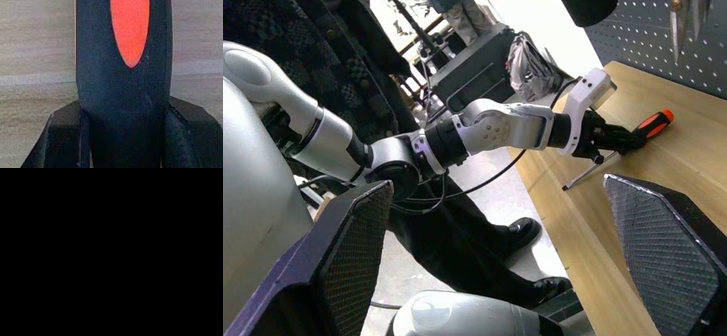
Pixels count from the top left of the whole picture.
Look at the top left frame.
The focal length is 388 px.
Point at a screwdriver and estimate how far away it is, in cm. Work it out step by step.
Position in the image: (123, 65)
Opposite edges: (80, 104), (167, 103)
Span in pixels = sqrt((167 - 80)^2 + (104 - 103)^2) = 87 px
True span: about 2.0 cm
Depth = focal length * true span / span in pixels = 388 * 2.0 / 87 = 8.9 cm
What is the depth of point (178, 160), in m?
0.079
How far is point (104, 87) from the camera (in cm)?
8.9
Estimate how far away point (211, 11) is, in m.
0.117
